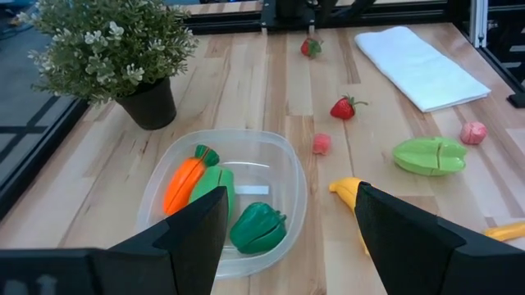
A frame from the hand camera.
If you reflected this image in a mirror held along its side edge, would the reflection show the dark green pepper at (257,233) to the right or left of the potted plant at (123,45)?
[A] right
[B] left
B
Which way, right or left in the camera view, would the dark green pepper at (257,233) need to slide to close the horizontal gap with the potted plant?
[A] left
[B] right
A
